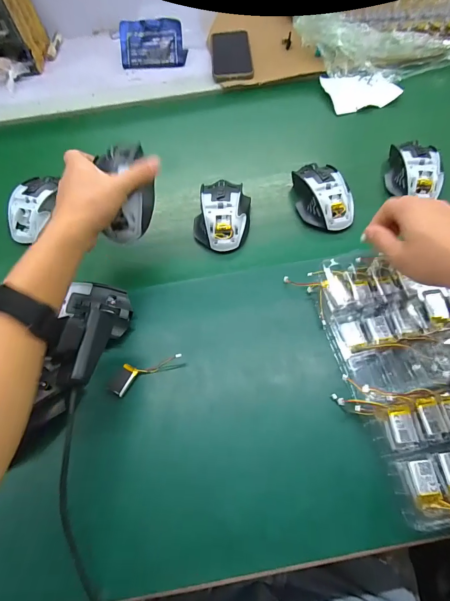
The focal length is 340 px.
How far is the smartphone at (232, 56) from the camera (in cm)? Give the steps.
Opposite edges: (231, 31), (231, 80)
True span across the view: about 9.5 cm
Apparent span = 80 - 31 = 49 px
Distance = focal length * true span / apparent span = 340 * 9.5 / 49 = 65.9 cm
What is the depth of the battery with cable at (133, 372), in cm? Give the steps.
Opposite edges: (111, 392), (180, 353)
True span across the view: about 8.7 cm
Apparent span = sqrt((180 - 111)^2 + (392 - 353)^2) = 79 px
Distance = focal length * true span / apparent span = 340 * 8.7 / 79 = 37.4 cm
